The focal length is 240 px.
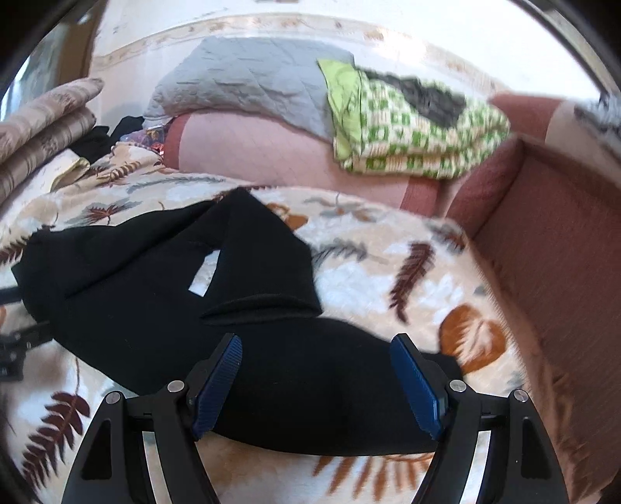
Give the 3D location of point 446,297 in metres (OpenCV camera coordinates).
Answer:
(0.198, 0.035, 0.312)

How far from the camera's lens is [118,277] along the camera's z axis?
212 millimetres

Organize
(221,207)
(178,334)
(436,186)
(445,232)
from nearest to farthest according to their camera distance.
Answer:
(178,334) < (221,207) < (445,232) < (436,186)

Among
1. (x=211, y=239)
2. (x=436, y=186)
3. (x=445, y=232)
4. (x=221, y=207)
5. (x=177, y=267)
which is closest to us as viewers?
(x=177, y=267)

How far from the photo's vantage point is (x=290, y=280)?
0.242 metres

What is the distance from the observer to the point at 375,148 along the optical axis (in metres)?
0.432

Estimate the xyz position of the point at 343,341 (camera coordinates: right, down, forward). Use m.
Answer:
(0.027, 0.057, 0.198)

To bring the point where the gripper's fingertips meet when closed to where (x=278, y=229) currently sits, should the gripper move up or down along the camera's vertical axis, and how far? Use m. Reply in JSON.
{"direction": "up", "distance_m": 0.098}

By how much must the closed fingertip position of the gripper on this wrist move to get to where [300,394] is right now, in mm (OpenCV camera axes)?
(-10, 54, 35)

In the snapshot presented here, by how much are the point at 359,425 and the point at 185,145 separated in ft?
2.403

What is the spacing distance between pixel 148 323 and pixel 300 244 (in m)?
0.215

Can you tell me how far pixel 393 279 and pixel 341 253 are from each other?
3.24 inches

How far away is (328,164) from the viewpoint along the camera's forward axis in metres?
0.530

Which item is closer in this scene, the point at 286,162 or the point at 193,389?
the point at 193,389

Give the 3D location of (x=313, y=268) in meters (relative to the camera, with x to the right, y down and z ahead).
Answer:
(0.002, -0.007, 0.304)

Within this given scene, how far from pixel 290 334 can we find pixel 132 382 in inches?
5.83

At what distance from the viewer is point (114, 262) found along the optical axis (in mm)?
216

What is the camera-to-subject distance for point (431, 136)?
41.1 cm

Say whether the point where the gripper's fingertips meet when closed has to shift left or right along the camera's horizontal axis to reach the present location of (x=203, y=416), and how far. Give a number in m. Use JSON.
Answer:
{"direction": "left", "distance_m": 0.038}

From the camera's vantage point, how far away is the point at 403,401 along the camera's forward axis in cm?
16.9

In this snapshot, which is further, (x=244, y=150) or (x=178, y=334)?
(x=244, y=150)

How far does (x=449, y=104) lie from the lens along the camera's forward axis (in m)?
0.391

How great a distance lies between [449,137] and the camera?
1.352 ft

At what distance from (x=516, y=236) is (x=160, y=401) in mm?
665

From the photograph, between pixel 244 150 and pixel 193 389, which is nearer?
pixel 193 389

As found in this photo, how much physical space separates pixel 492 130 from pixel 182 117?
852 millimetres

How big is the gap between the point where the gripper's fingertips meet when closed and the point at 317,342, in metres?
0.070
